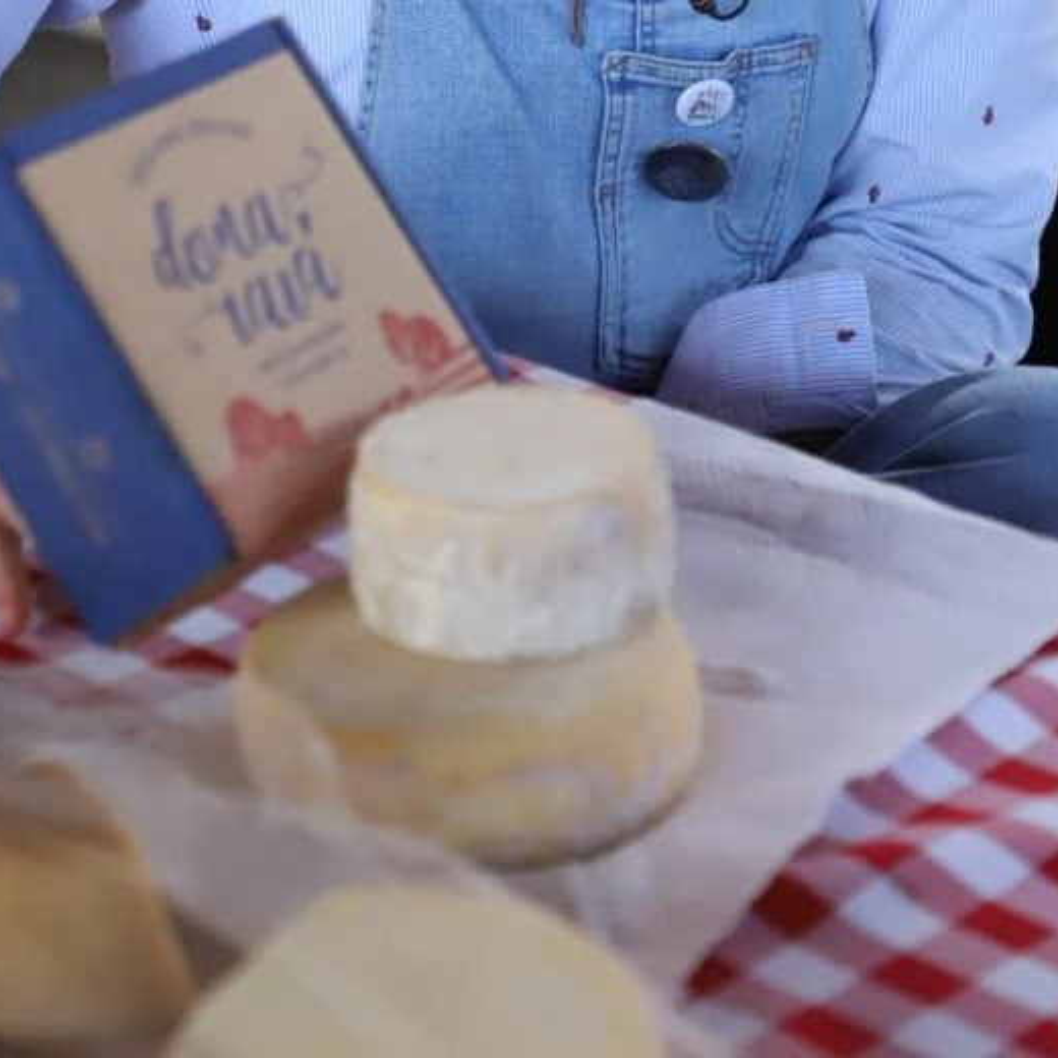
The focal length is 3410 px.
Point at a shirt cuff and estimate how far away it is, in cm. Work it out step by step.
Pixel: (780, 357)
Edge pixels: (660, 383), (873, 336)
Size in the image = sqrt((873 - 660)**2 + (383 - 336)**2) = 218 px
Actual size ~ 11.1 cm
Depth = focal length * actual size / size in the image = 3410 * 11.1 / 218 = 173.6 cm
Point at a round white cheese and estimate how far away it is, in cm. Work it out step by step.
Pixel: (468, 733)
Edge pixels: (237, 709), (696, 757)
Size in the image = sqrt((696 - 237)**2 + (757 - 709)**2) = 462 px
Actual size ~ 15.3 cm
Depth = focal length * actual size / size in the image = 3410 * 15.3 / 462 = 112.9 cm
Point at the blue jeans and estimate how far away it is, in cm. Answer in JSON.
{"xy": [1044, 464], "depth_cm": 155.5}
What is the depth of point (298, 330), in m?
1.191
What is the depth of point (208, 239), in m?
1.184
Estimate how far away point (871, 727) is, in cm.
123.8
